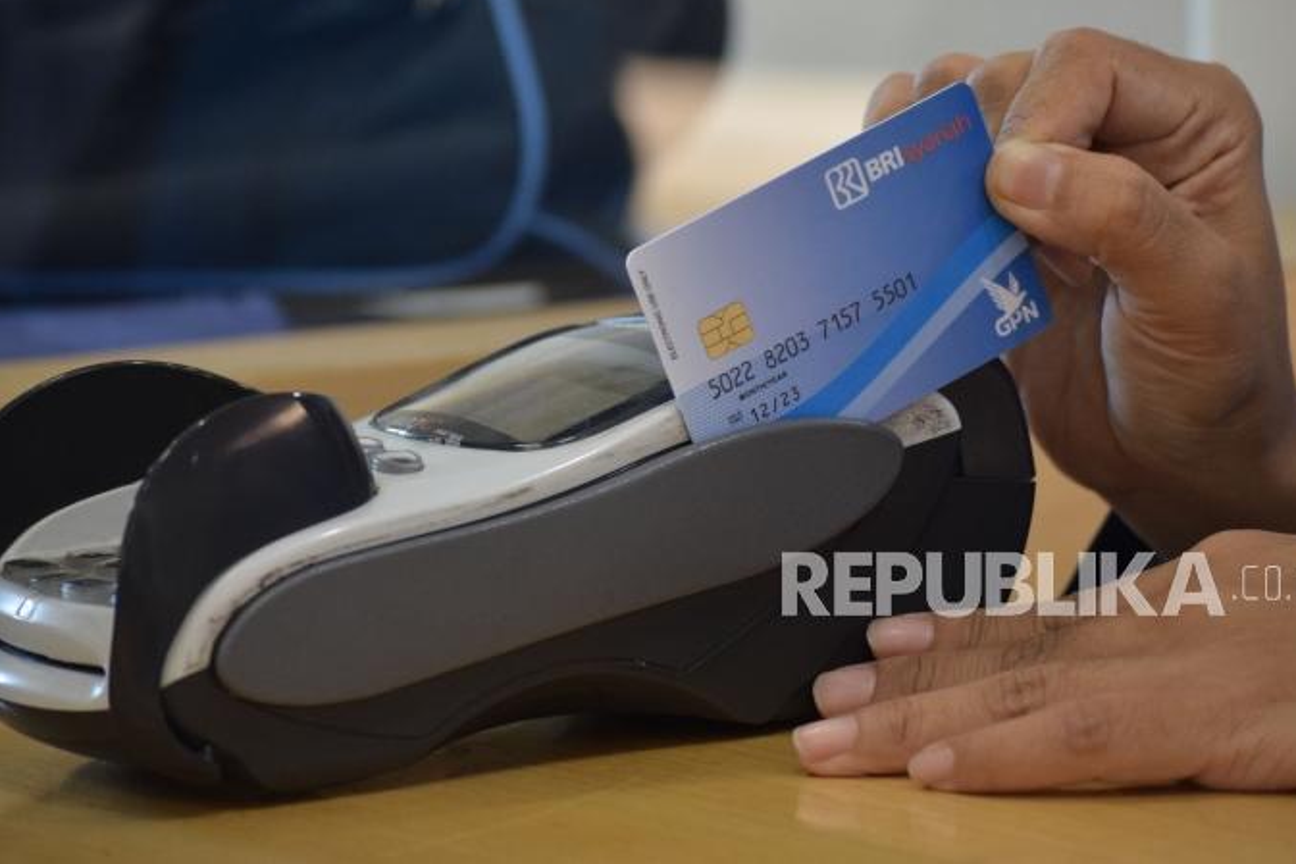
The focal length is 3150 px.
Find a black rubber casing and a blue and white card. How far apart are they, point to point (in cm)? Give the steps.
Black rubber casing: at (322, 480), depth: about 65.5 cm
Blue and white card: at (844, 281), depth: about 70.8 cm
Difference across the image: about 11.9 cm
Depth difference = 70.8 - 65.5 = 5.3 cm
Straight-line distance = sqrt(difference across the image^2 + depth difference^2) = sqrt(11.9^2 + 5.3^2) = 13.0 cm
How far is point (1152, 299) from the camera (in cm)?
77.6
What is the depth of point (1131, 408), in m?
0.822
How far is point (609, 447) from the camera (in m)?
0.682
